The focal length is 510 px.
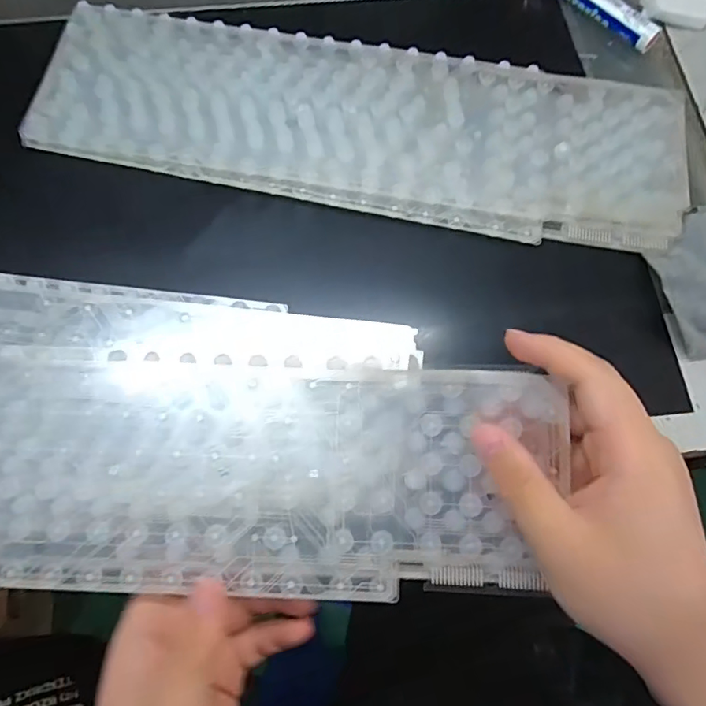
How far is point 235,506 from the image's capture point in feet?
0.829

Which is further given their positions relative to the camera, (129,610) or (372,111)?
(372,111)

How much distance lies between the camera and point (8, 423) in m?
0.269

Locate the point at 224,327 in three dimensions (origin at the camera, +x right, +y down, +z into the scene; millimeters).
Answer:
(-71, -14, 286)

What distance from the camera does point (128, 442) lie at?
265mm

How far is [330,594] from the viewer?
243 mm

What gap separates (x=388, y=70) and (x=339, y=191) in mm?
98

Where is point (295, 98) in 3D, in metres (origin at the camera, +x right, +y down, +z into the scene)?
(-0.038, -0.165, 0.335)

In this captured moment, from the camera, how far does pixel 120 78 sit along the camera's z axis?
1.127 feet

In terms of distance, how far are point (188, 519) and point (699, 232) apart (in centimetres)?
33.0

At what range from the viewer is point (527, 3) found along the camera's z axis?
1.290ft

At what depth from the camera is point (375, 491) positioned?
0.838ft

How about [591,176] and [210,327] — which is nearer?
[210,327]

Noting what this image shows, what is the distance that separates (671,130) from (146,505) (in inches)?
14.97

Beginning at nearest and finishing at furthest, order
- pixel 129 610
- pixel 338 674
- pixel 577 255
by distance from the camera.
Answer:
1. pixel 129 610
2. pixel 577 255
3. pixel 338 674

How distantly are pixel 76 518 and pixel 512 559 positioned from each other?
21.4cm

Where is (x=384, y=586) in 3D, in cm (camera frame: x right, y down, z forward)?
(1.5, 11.1, 24.3)

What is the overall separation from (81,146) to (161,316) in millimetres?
131

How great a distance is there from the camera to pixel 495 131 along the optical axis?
0.328 metres

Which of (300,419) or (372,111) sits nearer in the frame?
(300,419)

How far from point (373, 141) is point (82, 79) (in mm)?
198

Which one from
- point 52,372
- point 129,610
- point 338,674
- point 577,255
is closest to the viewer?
point 129,610

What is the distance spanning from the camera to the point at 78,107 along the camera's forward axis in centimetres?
33.5
